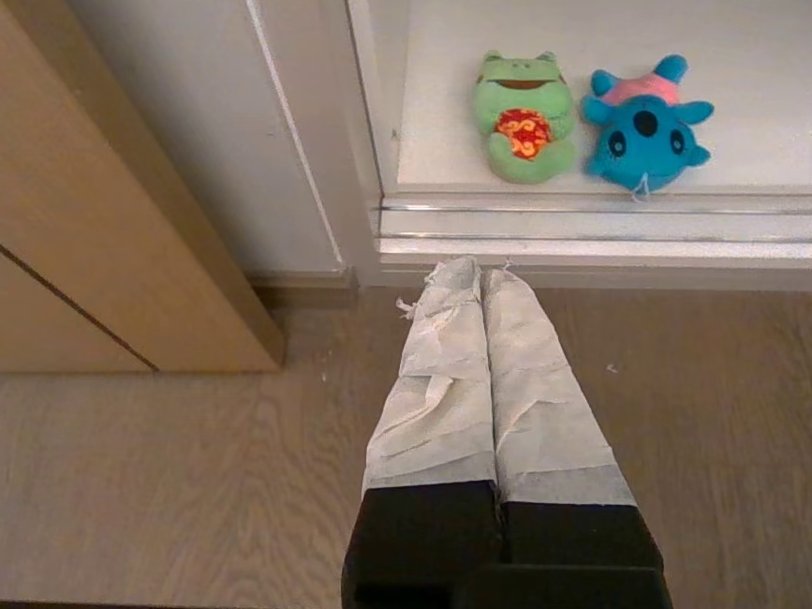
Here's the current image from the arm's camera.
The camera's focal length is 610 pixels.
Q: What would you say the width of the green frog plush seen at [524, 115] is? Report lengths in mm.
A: 127 millimetres
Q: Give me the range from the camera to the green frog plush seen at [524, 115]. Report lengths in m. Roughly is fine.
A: 0.75 metres
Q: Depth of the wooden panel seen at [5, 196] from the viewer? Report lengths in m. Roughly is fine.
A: 0.42 metres
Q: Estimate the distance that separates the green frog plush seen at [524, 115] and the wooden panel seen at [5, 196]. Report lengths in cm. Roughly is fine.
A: 55 centimetres
